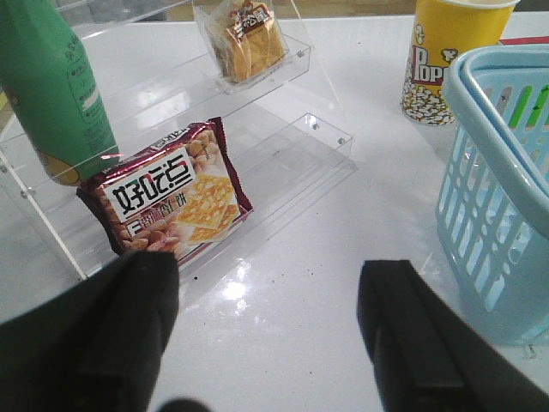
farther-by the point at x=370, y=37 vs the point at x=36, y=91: 49 cm
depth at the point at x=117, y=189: 35 cm
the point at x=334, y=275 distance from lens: 43 cm
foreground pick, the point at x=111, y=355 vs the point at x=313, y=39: the point at x=111, y=355
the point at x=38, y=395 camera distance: 6 cm
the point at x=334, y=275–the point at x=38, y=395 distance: 38 cm
